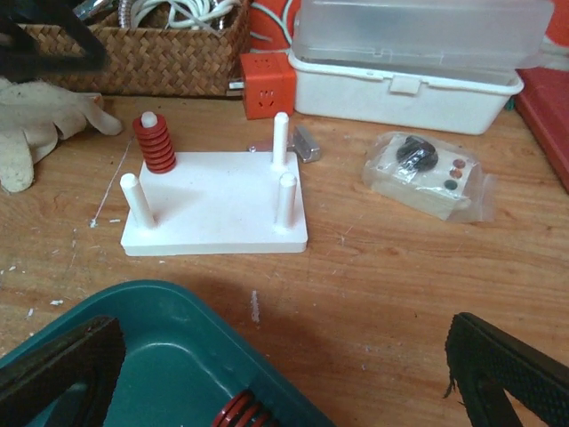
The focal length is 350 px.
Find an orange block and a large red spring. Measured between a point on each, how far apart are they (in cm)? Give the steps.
Orange block: pixel (268, 73), depth ≈ 39.4 cm
Large red spring: pixel (151, 129), depth ≈ 30.8 cm
Offset in the image plane ≈ 13.2 cm
Depth offset = 39.4 − 30.8 = 8.6 cm
Total distance = √(offset in the image plane² + depth offset²) = √(13.2² + 8.6²) = 15.8 cm
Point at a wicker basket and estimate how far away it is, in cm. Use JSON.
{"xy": [153, 61], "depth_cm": 40.9}
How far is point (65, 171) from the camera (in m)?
0.360
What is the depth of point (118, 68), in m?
0.416
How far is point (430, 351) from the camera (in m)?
0.259
